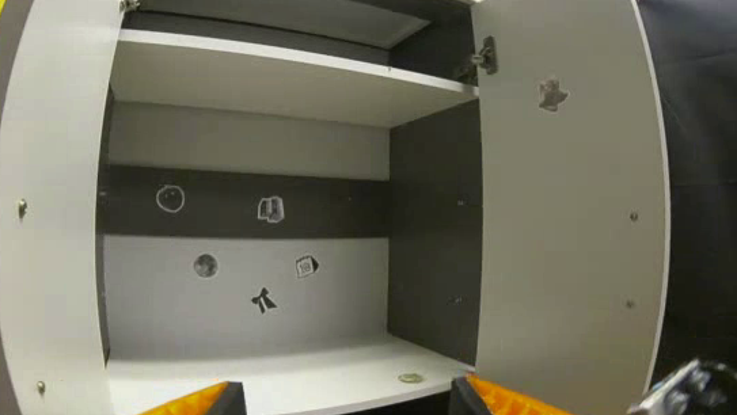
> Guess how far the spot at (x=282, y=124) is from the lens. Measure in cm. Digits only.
71.1
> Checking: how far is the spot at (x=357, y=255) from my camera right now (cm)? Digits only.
76.4
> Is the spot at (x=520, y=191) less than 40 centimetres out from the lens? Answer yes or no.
no
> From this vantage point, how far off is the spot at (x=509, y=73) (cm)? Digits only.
51.3
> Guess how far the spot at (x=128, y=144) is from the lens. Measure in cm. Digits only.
59.1
